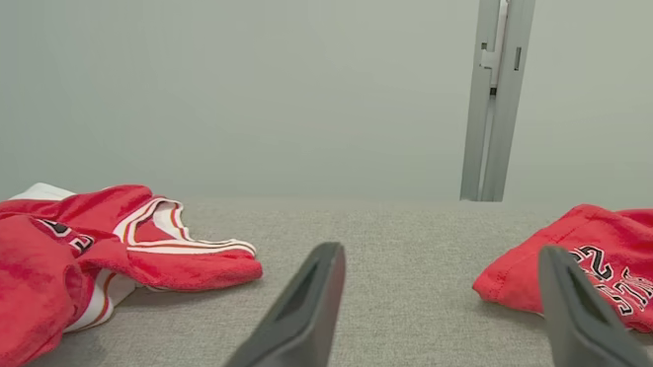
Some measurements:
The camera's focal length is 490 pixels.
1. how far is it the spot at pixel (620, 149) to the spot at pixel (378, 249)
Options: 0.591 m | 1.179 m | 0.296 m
0.591 m
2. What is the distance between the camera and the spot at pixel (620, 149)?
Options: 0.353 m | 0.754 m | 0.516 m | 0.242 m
0.754 m
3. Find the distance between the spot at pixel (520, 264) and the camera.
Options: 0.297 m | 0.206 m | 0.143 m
0.297 m
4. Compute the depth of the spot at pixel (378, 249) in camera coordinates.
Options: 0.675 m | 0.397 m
0.397 m
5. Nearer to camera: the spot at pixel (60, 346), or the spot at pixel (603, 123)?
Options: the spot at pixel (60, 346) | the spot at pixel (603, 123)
the spot at pixel (60, 346)
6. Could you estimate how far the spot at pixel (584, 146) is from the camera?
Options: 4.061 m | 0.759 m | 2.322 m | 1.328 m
0.759 m
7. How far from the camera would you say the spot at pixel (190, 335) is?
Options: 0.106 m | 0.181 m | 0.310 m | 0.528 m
0.310 m
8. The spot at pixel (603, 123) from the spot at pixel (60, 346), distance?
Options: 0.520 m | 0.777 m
0.777 m
